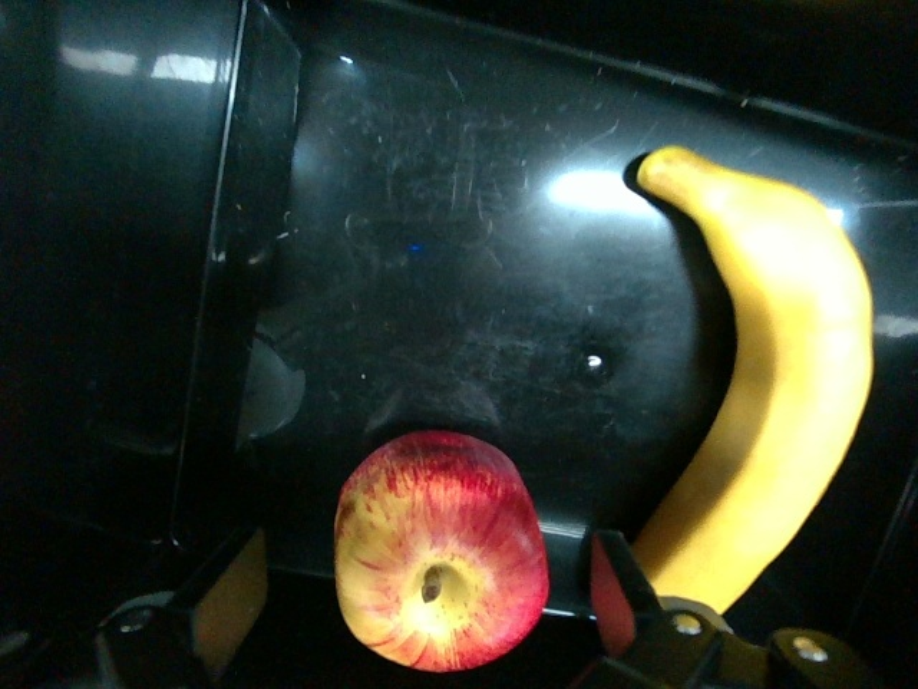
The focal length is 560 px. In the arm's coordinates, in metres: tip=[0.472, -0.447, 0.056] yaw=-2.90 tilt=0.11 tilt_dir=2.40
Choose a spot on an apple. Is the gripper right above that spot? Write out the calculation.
Apple: pixel (439, 551)
Spot straight below the gripper: (428, 561)
Offset right in the image ≈ 0.002 m
Offset up in the image ≈ 0.006 m
Image right, in the arm's axes = (cos(yaw), sin(yaw)) = (cos(-2.90), sin(-2.90)) = (-0.971, -0.239)
Image up, in the arm's axes = (-sin(yaw), cos(yaw)) = (0.239, -0.971)
Move = offset right × image right + offset up × image up = 0.002 × (-0.971, -0.239) + 0.006 × (0.239, -0.971) = (-0.001, -0.006) m
New position = tip + move = (0.472, -0.447) + (-0.001, -0.006) = (0.471, -0.453) m
Distance to move = √((-0.001)² + (-0.006)²) = 0.006 m
Lined up (within 0.02 m)? 0.006 < 0.02, so yes
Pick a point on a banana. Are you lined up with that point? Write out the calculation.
Banana: pixel (775, 386)
Spot straight below the gripper: (428, 561)
Offset right in the image ≈ 0.117 m
Offset up in the image ≈ 0.043 m
Image right, in the arm's axes = (cos(yaw), sin(yaw)) = (cos(-2.90), sin(-2.90)) = (-0.971, -0.239)
Image up, in the arm's axes = (-sin(yaw), cos(yaw)) = (0.239, -0.971)
Move = offset right × image right + offset up × image up = 0.117 × (-0.971, -0.239) + 0.043 × (0.239, -0.971) = (-0.103, -0.070) m
New position = tip + move = (0.472, -0.447) + (-0.103, -0.070) = (0.369, -0.517) m
Distance to move = √((-0.103)² + (-0.070)²) = 0.125 m
Lined up (within 0.02 m)? 0.125 ≥ 0.02, so no
